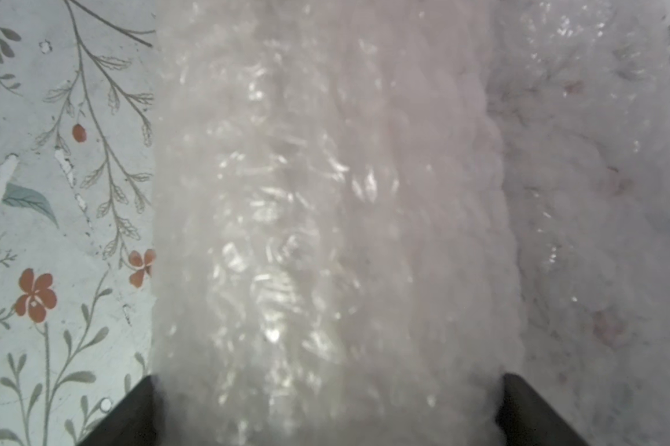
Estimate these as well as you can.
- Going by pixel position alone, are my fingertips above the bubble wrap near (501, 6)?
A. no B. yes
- A.
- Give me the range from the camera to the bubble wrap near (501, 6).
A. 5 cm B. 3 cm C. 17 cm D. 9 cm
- C.
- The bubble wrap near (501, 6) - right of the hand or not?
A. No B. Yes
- B.
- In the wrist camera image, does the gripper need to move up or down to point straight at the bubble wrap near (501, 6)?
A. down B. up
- B.
